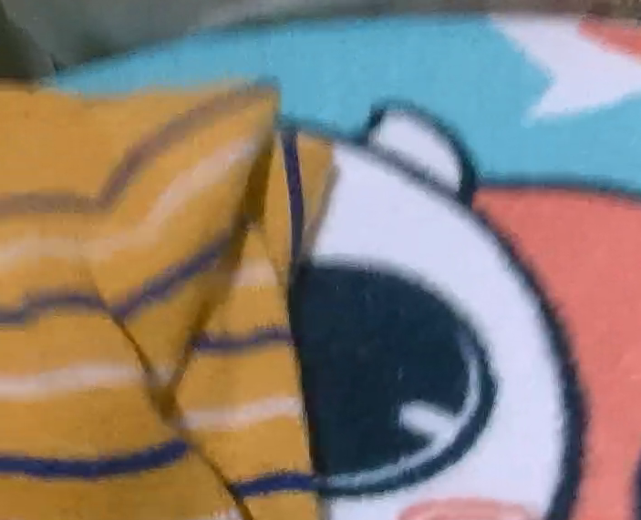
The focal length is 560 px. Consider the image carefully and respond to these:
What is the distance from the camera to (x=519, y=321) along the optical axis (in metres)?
0.20

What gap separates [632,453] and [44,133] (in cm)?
26.6

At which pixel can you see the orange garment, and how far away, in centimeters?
[4,395], 14.8 centimeters

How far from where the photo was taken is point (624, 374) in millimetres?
182

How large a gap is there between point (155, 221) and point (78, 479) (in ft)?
0.27

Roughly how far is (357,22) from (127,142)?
0.18 meters

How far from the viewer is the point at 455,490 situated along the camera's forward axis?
167mm

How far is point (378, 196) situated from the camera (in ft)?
0.78

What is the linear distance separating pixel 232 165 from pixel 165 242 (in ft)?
0.12

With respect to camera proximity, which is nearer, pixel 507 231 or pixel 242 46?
pixel 507 231

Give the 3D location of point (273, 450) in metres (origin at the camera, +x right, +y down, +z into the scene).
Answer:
(-0.013, 0.054, 0.153)

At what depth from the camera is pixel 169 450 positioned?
143mm

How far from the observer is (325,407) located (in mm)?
188

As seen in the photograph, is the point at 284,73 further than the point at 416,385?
Yes

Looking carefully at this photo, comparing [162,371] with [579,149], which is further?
[579,149]

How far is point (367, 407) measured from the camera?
0.611 feet

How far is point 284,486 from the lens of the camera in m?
0.15

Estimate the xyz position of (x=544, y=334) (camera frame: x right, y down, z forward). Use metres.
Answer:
(0.083, 0.024, 0.194)
